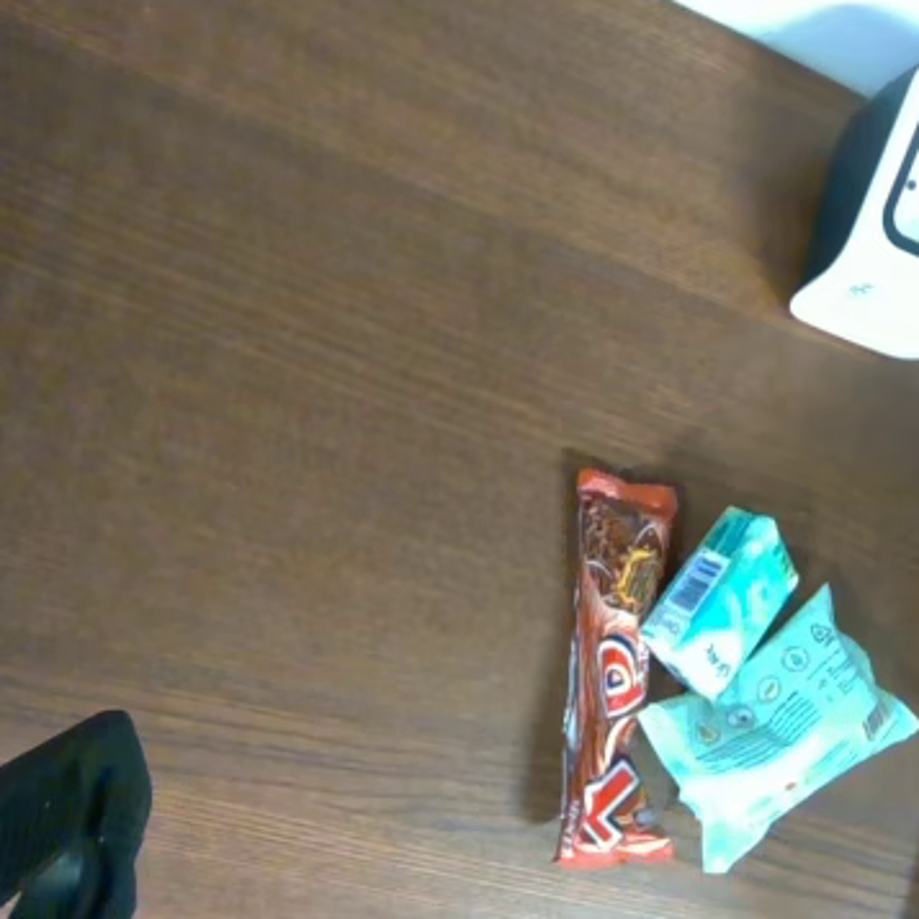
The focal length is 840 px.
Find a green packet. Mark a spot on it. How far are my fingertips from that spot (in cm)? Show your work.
Where the fingertips would meet: pixel (556, 754), depth ≈ 9.5 cm
Green packet: pixel (804, 716), depth ≈ 38.3 cm
Ahead = object depth - fingertip depth = 38.3 - 9.5 = 28.8 cm
Right of the fingertips ≈ 11.1 cm
Down from the fingertips ≈ 8.5 cm
Distance = sqrt(ahead^2 + right^2 + down^2) = sqrt(28.8^2 + 11.1^2 + 8.5^2) = 32.0 cm
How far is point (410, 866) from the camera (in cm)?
36.0
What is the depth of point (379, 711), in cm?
36.2
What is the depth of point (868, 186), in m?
0.386
